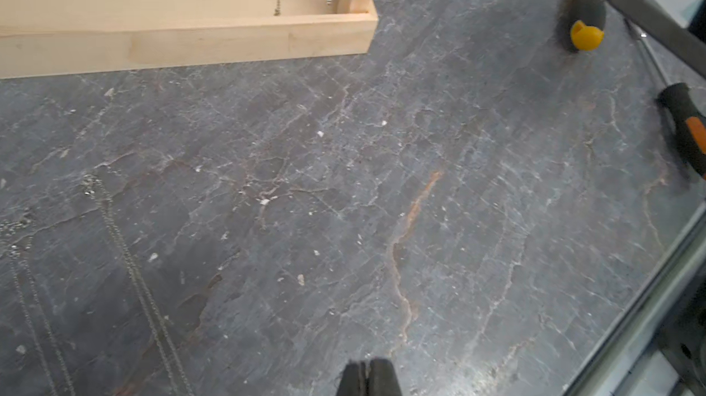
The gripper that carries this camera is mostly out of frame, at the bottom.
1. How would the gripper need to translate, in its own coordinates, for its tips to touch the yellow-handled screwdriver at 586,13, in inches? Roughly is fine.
Move 9 inches right, 2 inches up and 14 inches forward.
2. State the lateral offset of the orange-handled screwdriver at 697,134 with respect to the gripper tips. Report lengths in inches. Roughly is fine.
Around 12 inches right.
